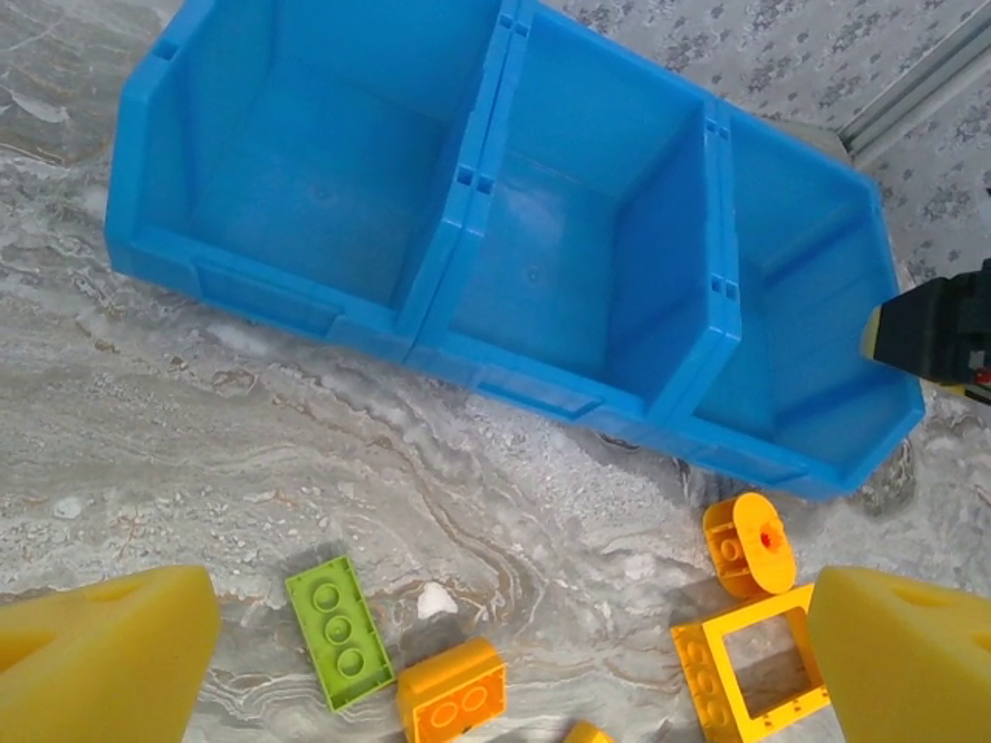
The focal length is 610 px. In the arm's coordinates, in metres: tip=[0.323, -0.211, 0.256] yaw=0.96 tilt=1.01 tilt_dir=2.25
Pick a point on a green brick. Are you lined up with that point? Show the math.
Green brick: at (342, 638)
Where the gripper would land if lowered straight down: (314, 667)
Offset right in the image ≈ 0.012 m
Offset up in the image ≈ 0.013 m
Image right, in the arm's axes = (cos(yaw), sin(yaw)) = (cos(0.96), sin(0.96)) = (0.574, 0.819)
Image up, in the arm's axes = (-sin(yaw), cos(yaw)) = (-0.819, 0.574)
Move = offset right * image right + offset up * image up = 0.012 * (0.574, 0.819) + 0.013 * (-0.819, 0.574) = (-0.004, 0.017) m
Goal = tip + move = (0.323, -0.211) + (-0.004, 0.017) = (0.319, -0.194) m
Length of the move = sqrt((-0.004)^2 + 0.017^2) = 0.017 m
Lined up (within 0.02 m)? 0.017 < 0.02, so yes
